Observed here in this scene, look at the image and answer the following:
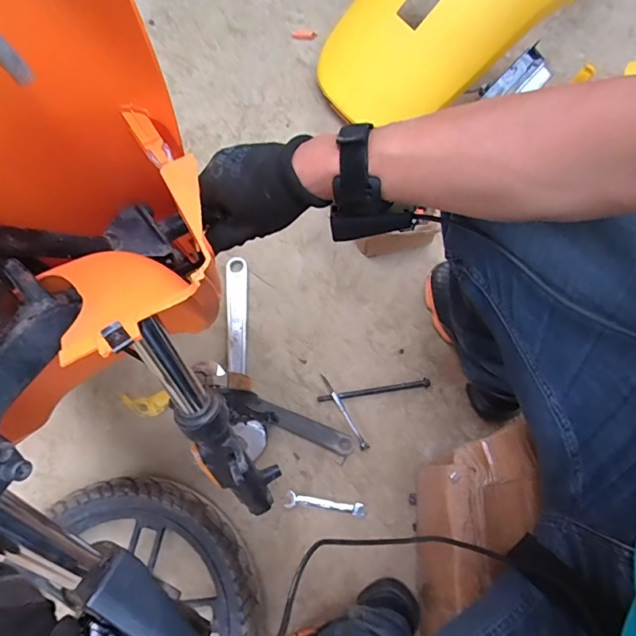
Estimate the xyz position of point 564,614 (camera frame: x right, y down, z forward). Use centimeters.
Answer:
(19.4, 23.4, 35.0)

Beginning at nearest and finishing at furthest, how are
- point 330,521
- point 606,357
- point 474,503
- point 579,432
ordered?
point 606,357, point 579,432, point 474,503, point 330,521

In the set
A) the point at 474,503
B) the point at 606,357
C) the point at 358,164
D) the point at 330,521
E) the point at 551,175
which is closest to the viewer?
the point at 551,175

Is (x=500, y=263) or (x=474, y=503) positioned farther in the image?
(x=474, y=503)

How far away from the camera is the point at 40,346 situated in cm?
25.4

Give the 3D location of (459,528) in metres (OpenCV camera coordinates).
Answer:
(0.161, 0.240, 0.508)

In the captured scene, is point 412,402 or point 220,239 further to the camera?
point 412,402

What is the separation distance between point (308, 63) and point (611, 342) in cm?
82.7

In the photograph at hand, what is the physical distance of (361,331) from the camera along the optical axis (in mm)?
776

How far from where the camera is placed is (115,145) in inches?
11.80

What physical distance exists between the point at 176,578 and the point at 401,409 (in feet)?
1.408

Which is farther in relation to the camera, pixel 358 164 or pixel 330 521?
pixel 330 521

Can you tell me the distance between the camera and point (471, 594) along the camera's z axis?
1.592 ft

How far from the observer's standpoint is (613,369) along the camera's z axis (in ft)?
1.182

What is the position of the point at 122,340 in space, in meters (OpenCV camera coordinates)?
(-0.097, 0.011, 0.221)

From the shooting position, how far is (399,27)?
96.6cm

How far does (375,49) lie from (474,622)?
1113 mm

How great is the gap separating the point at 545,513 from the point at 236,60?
3.149 feet

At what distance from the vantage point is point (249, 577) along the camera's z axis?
0.627m

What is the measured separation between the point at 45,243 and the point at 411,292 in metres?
0.607

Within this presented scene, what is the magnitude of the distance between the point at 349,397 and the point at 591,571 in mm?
430

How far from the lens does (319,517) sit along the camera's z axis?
699 millimetres

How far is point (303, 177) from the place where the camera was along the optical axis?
33.3cm
